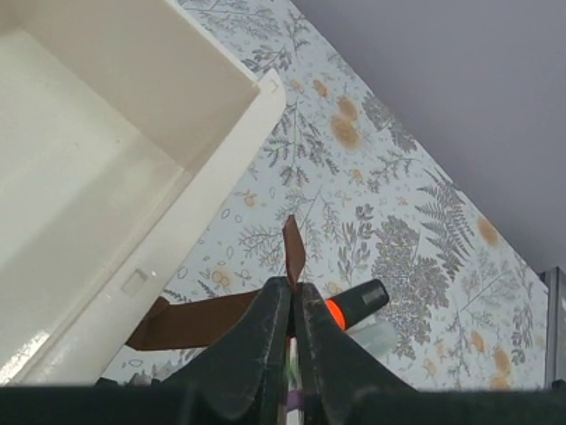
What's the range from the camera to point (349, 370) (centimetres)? 8.4
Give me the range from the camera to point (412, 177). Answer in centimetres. 61.6
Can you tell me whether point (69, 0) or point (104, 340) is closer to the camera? point (104, 340)
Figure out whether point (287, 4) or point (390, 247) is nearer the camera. point (390, 247)
